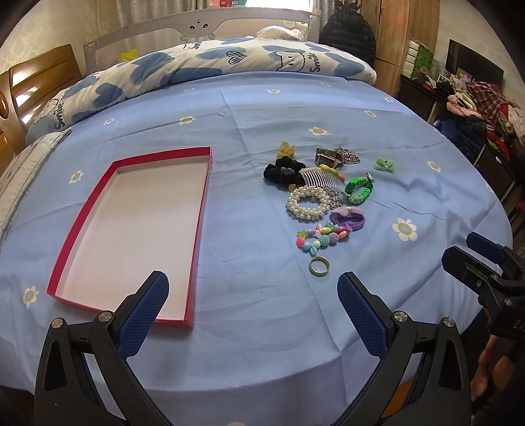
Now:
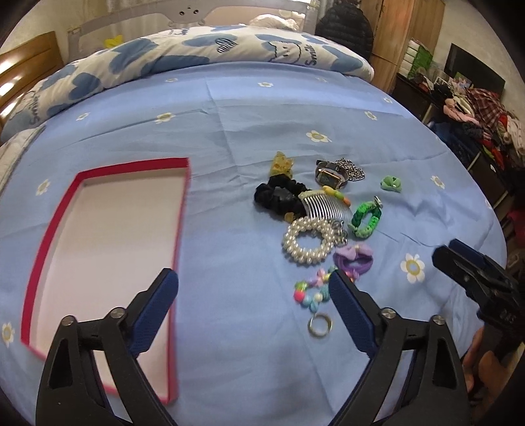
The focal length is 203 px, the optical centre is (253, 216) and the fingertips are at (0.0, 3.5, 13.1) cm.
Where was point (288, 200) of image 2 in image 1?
[291, 174]
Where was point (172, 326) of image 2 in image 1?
[194, 267]
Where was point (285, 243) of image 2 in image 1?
[288, 204]
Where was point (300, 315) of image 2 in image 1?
[301, 257]
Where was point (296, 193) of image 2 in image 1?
[298, 170]
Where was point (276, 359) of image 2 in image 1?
[282, 292]
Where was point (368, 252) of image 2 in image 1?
[359, 211]
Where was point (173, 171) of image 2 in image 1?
[197, 158]
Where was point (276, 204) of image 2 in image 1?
[282, 178]
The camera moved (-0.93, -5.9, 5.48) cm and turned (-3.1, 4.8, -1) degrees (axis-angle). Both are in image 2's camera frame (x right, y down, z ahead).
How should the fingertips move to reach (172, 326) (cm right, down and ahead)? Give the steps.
Same point in image 1: (194, 267)
Lens distortion: too large to triangulate
Depth ≈ 14.8 cm
Right of the camera ≈ -7.0 cm
Down from the camera ≈ 9.6 cm
Offset = (right, down, depth) - fingertips = (-7.0, 9.6, 14.8) - (0.0, 3.5, 13.1) = (-7.0, 6.1, 1.7) cm
Is that point where the fingertips would close? no
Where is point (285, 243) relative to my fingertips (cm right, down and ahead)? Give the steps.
Same point in image 1: (288, 204)
Lens distortion: small
Without the rotation = (288, 204) rotated by (3.1, -4.8, 1) degrees = (271, 194)
Parallax in y = 194 - 243 = -49 px
Pixels from centre = 194 - 216 = -22 px
Depth = (focal length · move down - pixels from centre · move ahead) / parallax = (203 · (-5.9) - (-22) · 5.48) / (-49) = (-1197.7 - (-120.56)) / (-49) = -1077.14 / (-49) = 22.0 cm
Right of the camera ≈ 3.6 cm
Down from the camera ≈ 3.1 cm
Offset = (right, down, depth) - fingertips = (3.6, 3.1, 22.0) - (0.0, 3.5, 13.1) = (3.6, -0.4, 8.9) cm
Is that point where the fingertips would close? no
